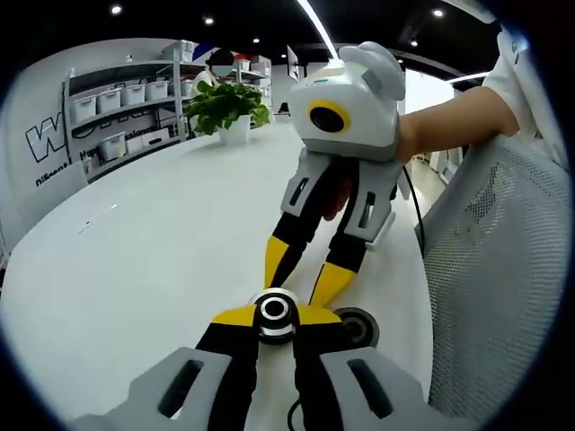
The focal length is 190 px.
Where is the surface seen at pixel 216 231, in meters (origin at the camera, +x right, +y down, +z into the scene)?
(-0.086, 0.016, 0.236)

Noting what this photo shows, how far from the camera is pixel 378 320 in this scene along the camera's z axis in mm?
127

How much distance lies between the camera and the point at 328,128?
0.370 feet

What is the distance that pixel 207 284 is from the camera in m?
0.164

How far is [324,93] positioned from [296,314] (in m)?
0.129

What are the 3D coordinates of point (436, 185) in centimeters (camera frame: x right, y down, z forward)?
(272.6, -60.0, 255.8)

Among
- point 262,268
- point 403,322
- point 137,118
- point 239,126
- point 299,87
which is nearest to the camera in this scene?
point 299,87

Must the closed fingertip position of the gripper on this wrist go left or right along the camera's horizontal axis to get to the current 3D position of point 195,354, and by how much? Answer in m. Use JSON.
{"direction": "left", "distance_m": 0.036}

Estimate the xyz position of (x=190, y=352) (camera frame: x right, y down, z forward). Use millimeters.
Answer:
(-35, 49, 51)

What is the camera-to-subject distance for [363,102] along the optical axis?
0.284ft

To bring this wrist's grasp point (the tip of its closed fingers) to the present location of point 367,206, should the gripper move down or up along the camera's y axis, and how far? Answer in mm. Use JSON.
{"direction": "up", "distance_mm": 68}

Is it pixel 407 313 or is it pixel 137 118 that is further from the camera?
pixel 137 118

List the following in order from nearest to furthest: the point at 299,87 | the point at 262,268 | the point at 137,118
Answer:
1. the point at 299,87
2. the point at 262,268
3. the point at 137,118

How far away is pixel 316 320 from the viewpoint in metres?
0.085

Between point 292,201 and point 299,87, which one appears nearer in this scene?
point 299,87

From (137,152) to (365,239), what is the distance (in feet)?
7.625

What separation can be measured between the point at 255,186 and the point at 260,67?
437.2cm

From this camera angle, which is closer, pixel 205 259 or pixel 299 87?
pixel 299 87

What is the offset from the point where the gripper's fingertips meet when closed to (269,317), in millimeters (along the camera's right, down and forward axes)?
(-13, 9, 2)

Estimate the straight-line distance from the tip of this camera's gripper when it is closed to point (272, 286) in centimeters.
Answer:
3.7

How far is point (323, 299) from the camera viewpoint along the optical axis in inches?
4.77

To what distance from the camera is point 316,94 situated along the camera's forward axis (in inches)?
3.70

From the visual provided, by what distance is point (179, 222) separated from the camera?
10.06 inches

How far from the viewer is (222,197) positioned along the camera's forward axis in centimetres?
31.5

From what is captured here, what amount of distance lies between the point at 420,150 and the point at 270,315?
0.232 meters

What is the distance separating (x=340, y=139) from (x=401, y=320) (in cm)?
15.3

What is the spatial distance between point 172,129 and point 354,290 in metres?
2.996
